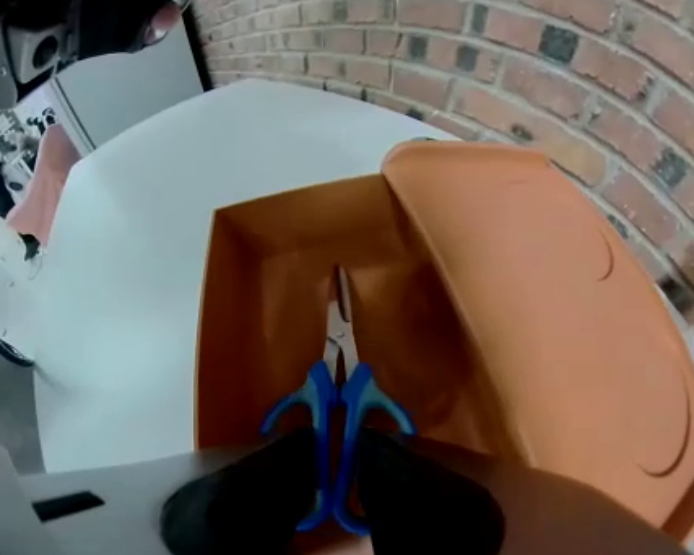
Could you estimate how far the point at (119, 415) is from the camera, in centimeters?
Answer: 12.7
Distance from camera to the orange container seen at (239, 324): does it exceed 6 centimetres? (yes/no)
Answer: yes
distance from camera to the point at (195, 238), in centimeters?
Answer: 22.8
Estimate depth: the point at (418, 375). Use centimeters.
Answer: 14.5
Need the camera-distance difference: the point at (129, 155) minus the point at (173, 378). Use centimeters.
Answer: 25.5
